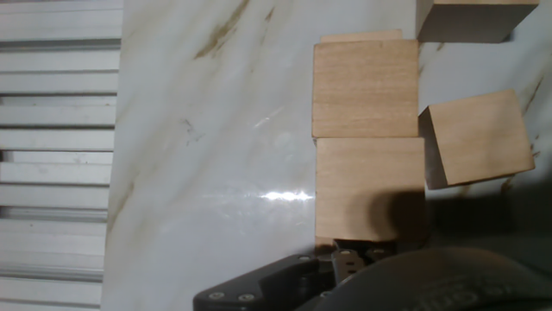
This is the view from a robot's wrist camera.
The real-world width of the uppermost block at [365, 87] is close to five centimetres.
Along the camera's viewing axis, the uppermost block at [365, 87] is nineteen centimetres out.
